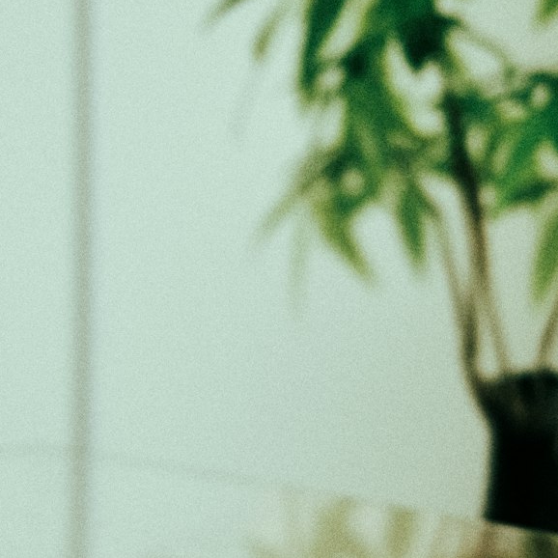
Looking at this photo, what's the depth of the plant stem at (474, 230)?
roughly 96.3cm
